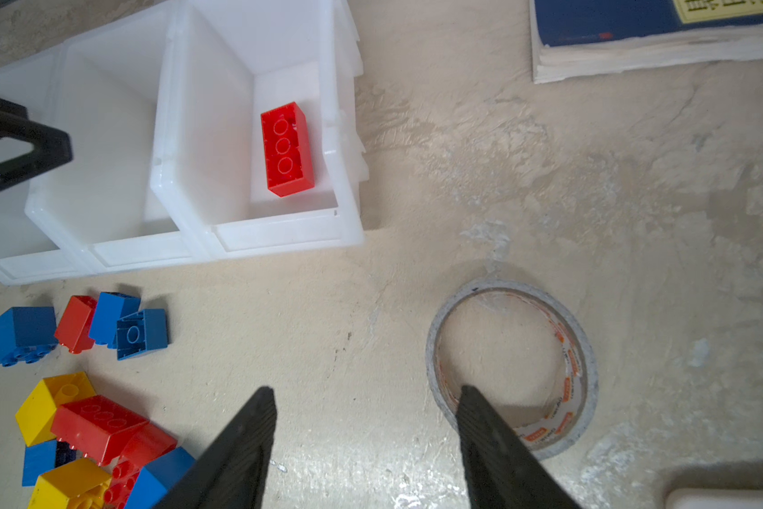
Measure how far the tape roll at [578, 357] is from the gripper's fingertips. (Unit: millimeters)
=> 140 mm
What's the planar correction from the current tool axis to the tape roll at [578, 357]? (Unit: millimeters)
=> 119 mm right, 45 mm down
